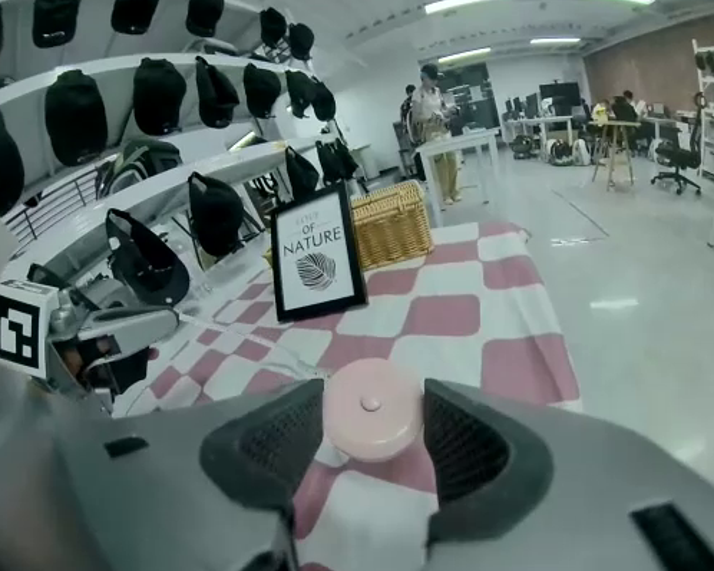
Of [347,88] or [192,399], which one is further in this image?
[347,88]

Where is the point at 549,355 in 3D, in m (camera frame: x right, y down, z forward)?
(0.160, 0.060, 0.137)

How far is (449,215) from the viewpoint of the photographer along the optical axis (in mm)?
2015

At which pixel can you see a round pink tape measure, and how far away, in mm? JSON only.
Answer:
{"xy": [372, 406], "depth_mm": 106}

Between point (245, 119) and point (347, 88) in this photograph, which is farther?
point (347, 88)

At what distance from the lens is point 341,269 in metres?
0.309

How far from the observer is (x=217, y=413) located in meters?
0.063

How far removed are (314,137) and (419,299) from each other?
3.756 feet

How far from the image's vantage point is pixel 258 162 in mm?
837

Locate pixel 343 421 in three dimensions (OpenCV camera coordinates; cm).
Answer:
(-0.8, 7.2, 10.5)

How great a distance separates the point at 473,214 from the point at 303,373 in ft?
7.079

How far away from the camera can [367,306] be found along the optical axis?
29.3 cm

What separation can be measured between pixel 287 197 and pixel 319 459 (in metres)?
1.788

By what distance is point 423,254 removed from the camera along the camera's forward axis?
34.3 centimetres

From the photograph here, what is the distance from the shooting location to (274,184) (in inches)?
62.59

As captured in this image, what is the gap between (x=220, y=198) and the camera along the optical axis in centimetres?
50.3

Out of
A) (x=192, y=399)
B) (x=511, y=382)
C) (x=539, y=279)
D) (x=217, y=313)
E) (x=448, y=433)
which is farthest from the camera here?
(x=217, y=313)

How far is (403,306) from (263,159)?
900 millimetres
